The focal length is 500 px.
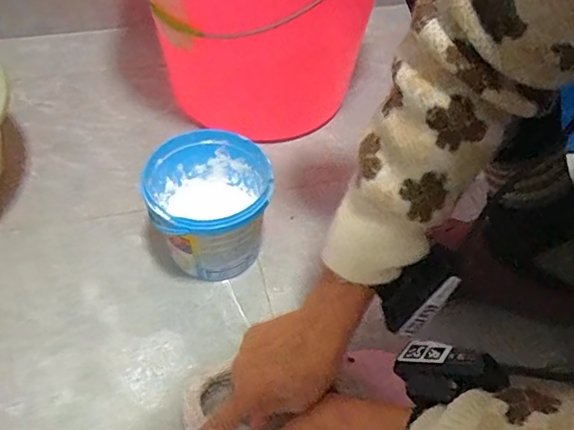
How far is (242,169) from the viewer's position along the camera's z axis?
1.904 feet

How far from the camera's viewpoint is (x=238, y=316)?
55.4 cm

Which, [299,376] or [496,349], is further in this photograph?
[496,349]

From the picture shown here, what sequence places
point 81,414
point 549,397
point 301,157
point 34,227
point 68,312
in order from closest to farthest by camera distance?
point 549,397
point 81,414
point 68,312
point 34,227
point 301,157

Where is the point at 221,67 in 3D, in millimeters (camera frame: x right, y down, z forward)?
(-81, -182, 622)

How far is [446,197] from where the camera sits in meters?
0.334

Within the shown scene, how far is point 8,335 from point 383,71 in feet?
2.111

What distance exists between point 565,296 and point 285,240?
0.311 m

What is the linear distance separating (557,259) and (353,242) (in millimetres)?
287

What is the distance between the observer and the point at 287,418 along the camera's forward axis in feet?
1.281

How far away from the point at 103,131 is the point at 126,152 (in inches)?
2.22

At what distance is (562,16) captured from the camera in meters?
0.243

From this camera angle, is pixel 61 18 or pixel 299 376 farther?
pixel 61 18

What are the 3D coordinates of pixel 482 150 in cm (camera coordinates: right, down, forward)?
(12.3, -4.1, 31.7)

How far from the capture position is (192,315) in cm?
55.2

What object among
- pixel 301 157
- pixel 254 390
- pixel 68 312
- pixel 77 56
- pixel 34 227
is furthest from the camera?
pixel 77 56

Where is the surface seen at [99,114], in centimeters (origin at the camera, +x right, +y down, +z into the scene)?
(-27.6, -14.8, 74.3)

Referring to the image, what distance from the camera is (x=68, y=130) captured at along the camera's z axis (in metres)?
0.720

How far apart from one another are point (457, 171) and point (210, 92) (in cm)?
43.5

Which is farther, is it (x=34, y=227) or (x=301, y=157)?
(x=301, y=157)

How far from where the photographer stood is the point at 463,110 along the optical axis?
298 mm

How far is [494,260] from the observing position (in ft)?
1.700

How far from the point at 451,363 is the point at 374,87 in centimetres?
56.2
